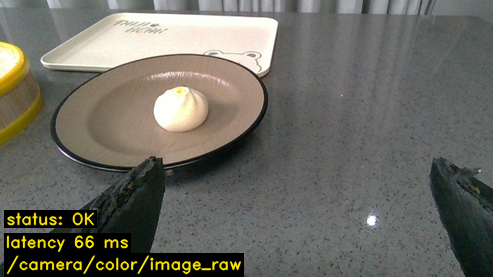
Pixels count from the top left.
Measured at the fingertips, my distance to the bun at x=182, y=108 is 0.250 m.
